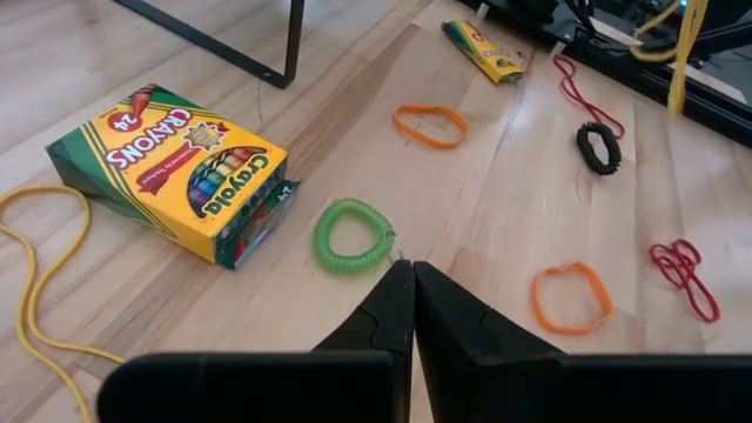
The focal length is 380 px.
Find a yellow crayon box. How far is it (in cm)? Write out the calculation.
Pixel: (478, 48)
Edges: (449, 22), (515, 82)
Size in pixels = √((515 − 449)² + (82 − 22)²) = 89 px
Actual size ≈ 10.1 cm
Distance = focal length × actual size ÷ size in pixels = 380 × 10.1 ÷ 89 = 43.1 cm
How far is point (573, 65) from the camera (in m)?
0.475
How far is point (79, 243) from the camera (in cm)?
19.0
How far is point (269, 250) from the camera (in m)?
0.216
